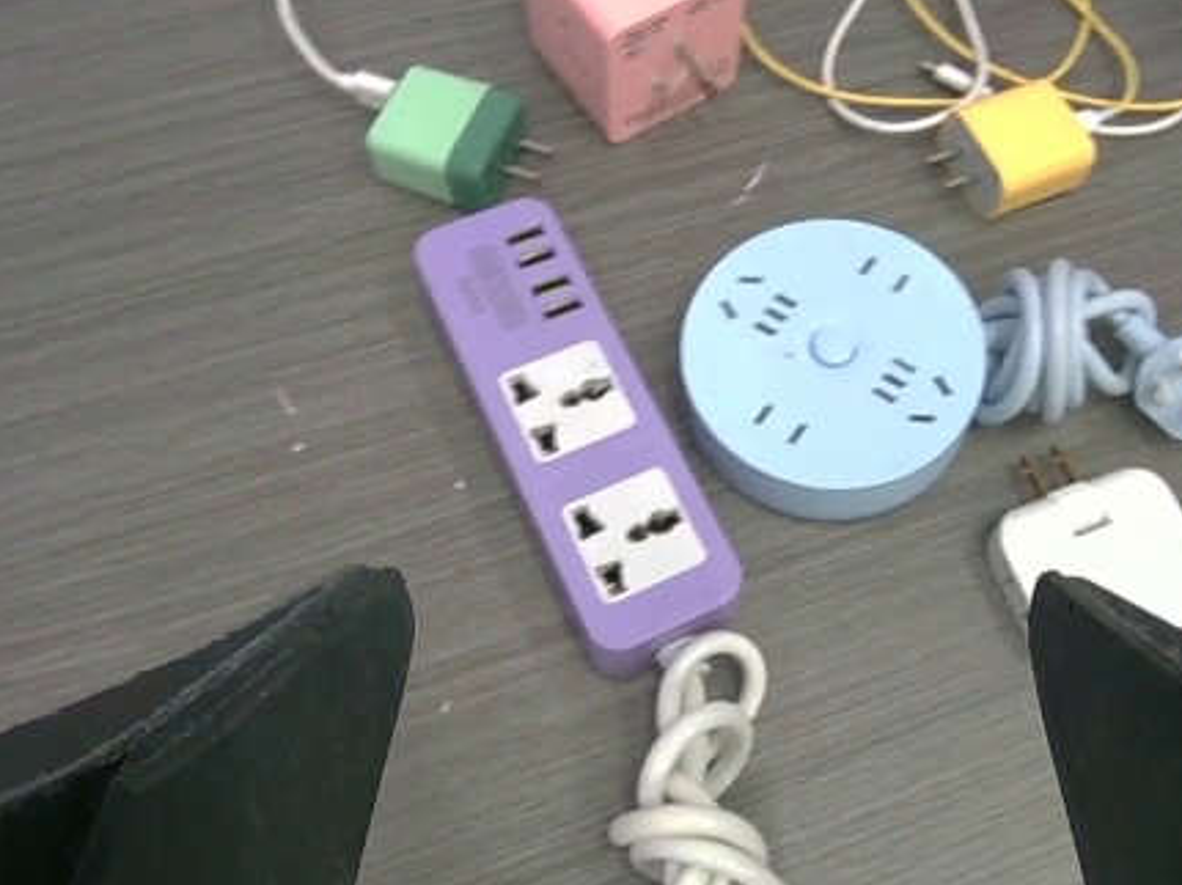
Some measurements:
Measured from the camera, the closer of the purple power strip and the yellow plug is the purple power strip.
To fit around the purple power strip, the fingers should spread 0.049 meters.
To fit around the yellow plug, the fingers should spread 0.053 meters.
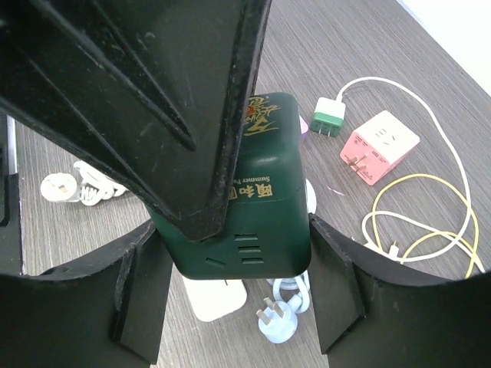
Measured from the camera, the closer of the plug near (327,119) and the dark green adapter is the dark green adapter.
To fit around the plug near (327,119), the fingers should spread 0.041 meters.
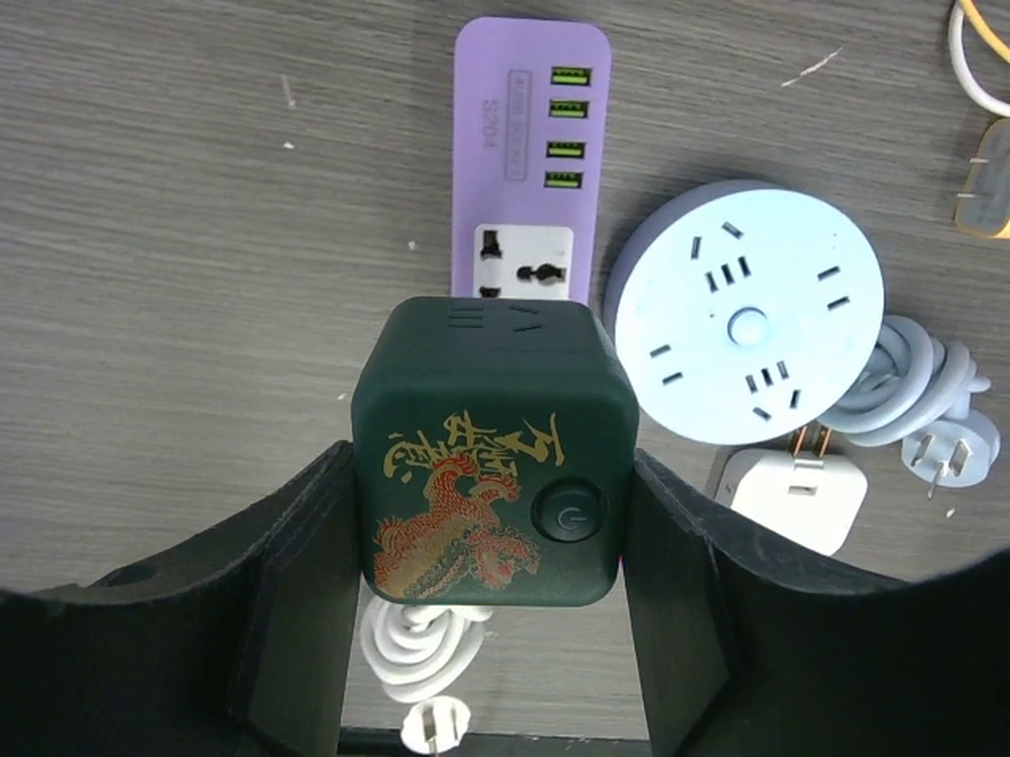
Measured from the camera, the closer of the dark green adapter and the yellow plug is the dark green adapter.
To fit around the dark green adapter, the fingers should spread 0.053 meters.
